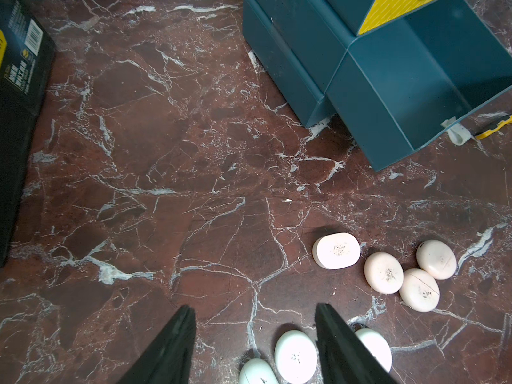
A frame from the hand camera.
<question>I want to point straight at the white earphone at [295, 356]. In my camera view, up or down?</question>
<answer>In the wrist camera image, pointing straight at the white earphone at [295, 356] requires the gripper to move down.</answer>
<question>I want to point straight at the teal drawer at [430, 83]. In my camera view, up or down?</question>
<answer>In the wrist camera image, pointing straight at the teal drawer at [430, 83] requires the gripper to move up.</answer>
<question>Say whether the teal drawer at [430, 83] is left of the gripper. Write 1 for yes and 0 for no.</question>
<answer>0</answer>
<question>how far is the white earphone at [295, 356] off the gripper centerline, left or right? (Unit: millimeters)</question>
<answer>The side-to-side move that centers the gripper on the white earphone at [295, 356] is 47 millimetres right.</answer>
